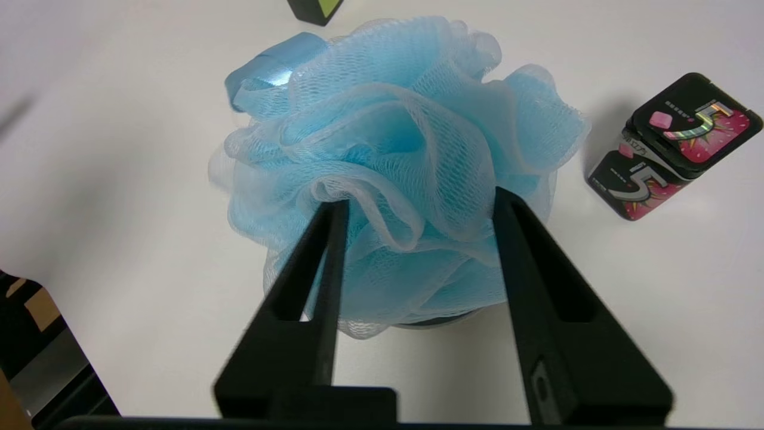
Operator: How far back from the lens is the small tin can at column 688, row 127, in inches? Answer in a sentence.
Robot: From where the picture was taken, the small tin can at column 688, row 127 is about 7.8 in away.
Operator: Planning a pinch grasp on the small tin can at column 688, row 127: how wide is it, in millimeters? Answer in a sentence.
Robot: The span of the small tin can at column 688, row 127 from edge to edge is 46 mm.
